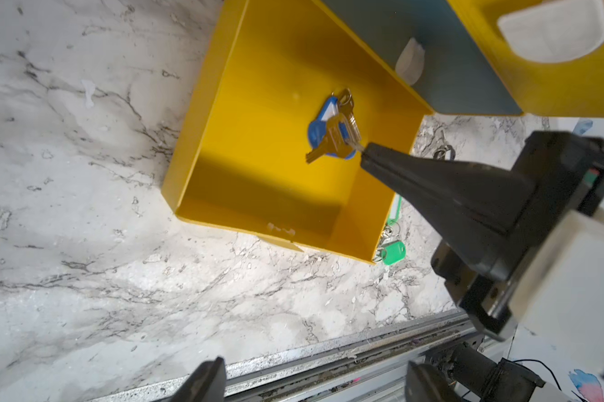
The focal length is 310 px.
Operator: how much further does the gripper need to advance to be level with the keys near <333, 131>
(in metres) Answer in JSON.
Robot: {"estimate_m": 0.121}
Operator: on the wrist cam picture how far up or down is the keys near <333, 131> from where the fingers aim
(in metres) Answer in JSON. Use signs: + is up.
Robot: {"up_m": 0.040}
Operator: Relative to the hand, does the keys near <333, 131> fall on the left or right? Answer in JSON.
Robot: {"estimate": "right"}
